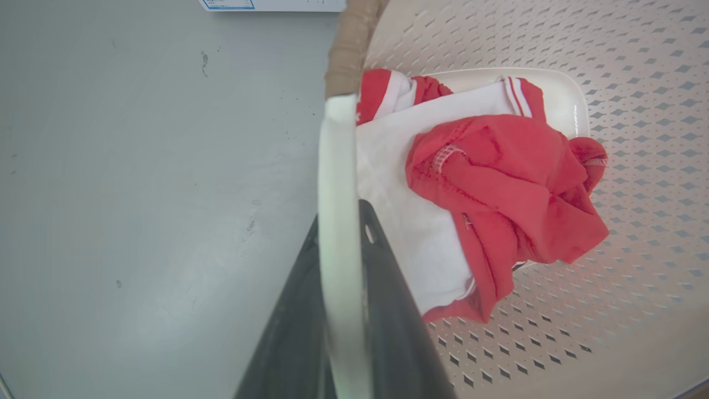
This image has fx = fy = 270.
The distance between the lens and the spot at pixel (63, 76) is 16.8 in.
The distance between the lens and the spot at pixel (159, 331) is 17.9 in.
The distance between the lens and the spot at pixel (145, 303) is 17.8 in.
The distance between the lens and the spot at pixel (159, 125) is 17.6 in.
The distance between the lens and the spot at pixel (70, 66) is 16.8 in.
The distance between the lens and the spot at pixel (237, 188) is 18.2 in.
